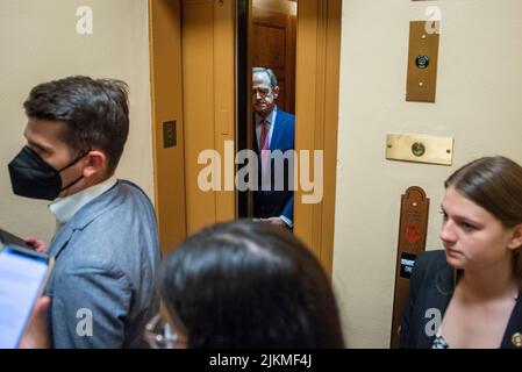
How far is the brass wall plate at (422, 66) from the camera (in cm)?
161.6
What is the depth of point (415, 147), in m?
1.67
